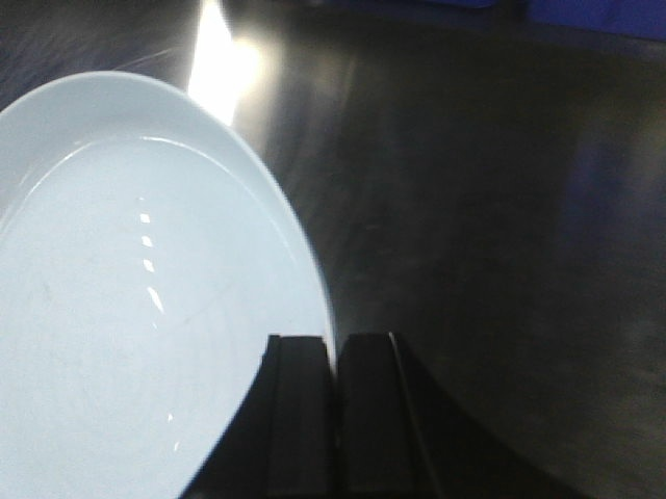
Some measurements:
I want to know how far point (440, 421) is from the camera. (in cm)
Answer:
8.4 cm
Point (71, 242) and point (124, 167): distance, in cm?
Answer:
3.1 cm
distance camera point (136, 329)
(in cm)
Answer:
15.6 cm
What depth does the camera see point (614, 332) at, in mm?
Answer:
252 mm
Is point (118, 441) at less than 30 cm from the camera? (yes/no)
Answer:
yes
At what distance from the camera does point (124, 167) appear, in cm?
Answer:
16.2 cm
